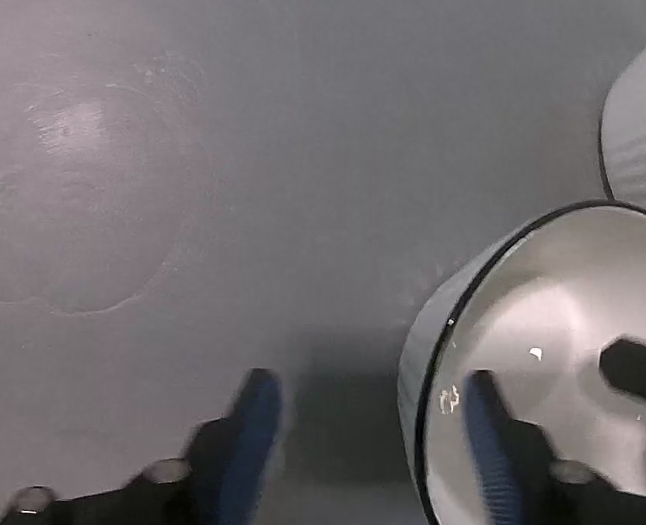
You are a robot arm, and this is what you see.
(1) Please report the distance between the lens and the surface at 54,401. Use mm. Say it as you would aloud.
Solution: One hundred thirty-seven millimetres
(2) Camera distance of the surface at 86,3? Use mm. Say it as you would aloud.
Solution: One hundred thirty-nine millimetres
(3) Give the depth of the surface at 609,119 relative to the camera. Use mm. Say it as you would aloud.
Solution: One hundred fifty-seven millimetres
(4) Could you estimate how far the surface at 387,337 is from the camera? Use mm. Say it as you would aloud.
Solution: One hundred fifty-six millimetres
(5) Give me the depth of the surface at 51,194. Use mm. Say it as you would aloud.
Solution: One hundred thirty-eight millimetres
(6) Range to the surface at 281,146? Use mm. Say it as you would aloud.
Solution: One hundred fifty-one millimetres
